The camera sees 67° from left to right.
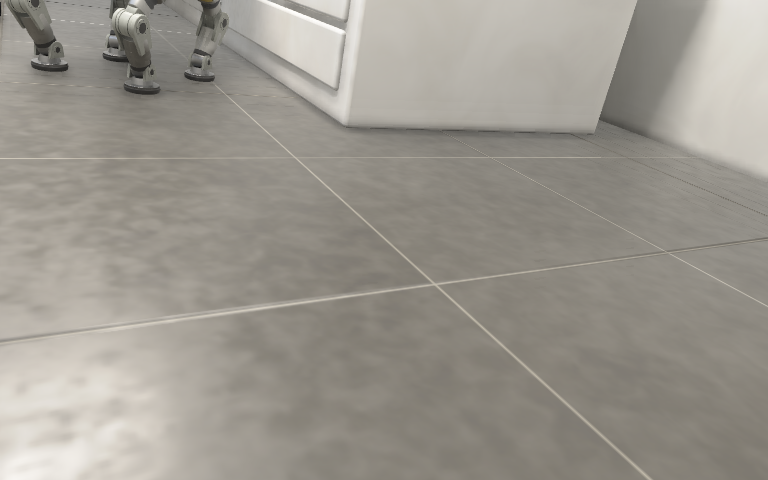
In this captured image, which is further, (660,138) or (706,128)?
(660,138)

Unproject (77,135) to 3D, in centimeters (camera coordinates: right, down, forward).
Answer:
(-66.2, -22.6, 126.3)

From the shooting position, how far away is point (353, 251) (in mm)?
979

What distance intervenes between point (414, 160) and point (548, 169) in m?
0.416

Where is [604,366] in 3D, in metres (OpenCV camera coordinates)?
(0.299, 0.171, 0.792)

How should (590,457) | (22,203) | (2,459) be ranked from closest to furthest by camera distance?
(2,459)
(590,457)
(22,203)

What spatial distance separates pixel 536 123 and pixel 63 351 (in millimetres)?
1755

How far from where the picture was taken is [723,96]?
210.3cm

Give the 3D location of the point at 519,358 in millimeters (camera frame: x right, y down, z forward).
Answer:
(180, 157, 774)

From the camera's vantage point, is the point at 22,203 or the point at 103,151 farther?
the point at 103,151

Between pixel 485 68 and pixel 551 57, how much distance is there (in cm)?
27.4

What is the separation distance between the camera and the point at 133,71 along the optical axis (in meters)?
1.653

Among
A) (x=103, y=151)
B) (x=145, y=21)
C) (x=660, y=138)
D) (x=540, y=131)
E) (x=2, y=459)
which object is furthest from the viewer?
(x=660, y=138)

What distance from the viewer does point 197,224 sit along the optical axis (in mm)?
972

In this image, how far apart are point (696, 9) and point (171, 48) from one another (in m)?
2.036

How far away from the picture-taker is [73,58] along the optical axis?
1.921 metres

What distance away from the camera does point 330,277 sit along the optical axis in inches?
34.88

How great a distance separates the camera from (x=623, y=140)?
88.23 inches

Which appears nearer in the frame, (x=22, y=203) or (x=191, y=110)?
(x=22, y=203)

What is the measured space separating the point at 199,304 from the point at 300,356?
0.164 m

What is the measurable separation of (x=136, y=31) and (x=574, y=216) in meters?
1.210

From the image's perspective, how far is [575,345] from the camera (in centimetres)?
82.8

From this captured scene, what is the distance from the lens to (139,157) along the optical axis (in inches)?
47.49
